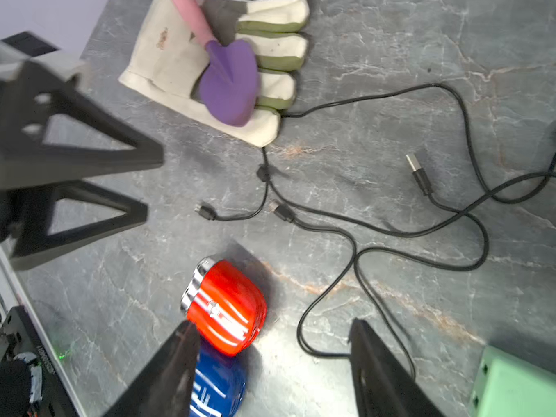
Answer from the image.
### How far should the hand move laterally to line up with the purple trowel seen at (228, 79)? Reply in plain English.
45 mm to the left, more or less.

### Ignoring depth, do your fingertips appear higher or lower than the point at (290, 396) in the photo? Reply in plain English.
In the photo, the fingertips appear higher than the point at (290, 396).

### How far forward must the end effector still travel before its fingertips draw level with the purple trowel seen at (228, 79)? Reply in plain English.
230 mm more.

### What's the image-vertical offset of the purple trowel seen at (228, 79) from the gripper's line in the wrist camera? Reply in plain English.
Target offset 49 mm up.

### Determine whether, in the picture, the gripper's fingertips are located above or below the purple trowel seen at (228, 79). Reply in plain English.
The gripper's fingertips appear below the purple trowel seen at (228, 79) in the picture.

